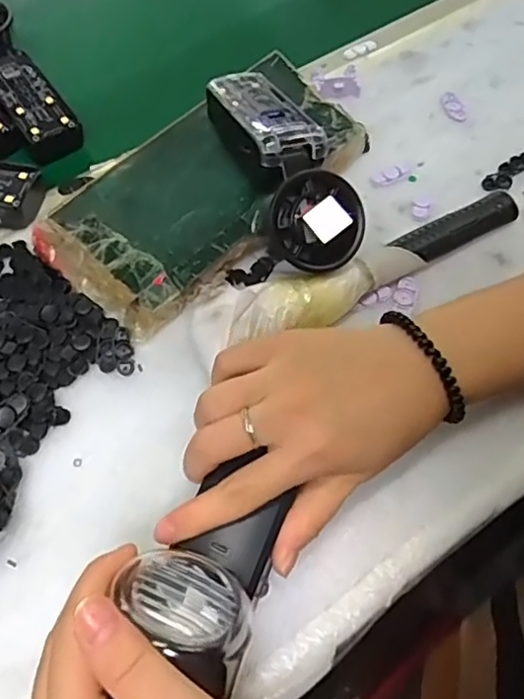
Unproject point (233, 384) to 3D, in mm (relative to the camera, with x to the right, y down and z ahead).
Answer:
(-14, 16, 291)

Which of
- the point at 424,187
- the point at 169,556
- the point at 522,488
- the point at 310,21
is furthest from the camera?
the point at 310,21

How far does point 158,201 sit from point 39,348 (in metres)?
0.122

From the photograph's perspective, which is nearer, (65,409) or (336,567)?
(336,567)

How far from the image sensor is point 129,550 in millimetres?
258

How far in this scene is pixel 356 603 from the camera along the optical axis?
1.001 ft

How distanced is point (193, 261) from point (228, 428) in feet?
0.437

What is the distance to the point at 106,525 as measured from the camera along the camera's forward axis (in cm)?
32.0

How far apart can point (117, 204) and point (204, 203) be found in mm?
58

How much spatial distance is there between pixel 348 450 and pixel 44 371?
18.5 centimetres

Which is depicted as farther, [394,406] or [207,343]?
[207,343]

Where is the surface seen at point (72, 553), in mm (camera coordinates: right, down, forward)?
(-97, 102, 315)

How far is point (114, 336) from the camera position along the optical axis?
1.198 ft

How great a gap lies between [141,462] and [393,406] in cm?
14.0

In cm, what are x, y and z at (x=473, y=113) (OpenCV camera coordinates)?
(16.0, -18.1, 45.2)

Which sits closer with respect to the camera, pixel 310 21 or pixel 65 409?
pixel 65 409

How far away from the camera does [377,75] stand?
47.4 cm

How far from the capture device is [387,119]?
0.451 metres

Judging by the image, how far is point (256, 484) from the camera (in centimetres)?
27.5

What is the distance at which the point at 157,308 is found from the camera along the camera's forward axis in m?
0.357

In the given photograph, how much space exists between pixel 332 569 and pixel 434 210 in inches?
9.34

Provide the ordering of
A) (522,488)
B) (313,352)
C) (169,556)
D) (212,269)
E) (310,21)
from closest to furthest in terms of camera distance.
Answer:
(169,556)
(313,352)
(522,488)
(212,269)
(310,21)

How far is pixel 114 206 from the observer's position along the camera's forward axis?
38.6cm
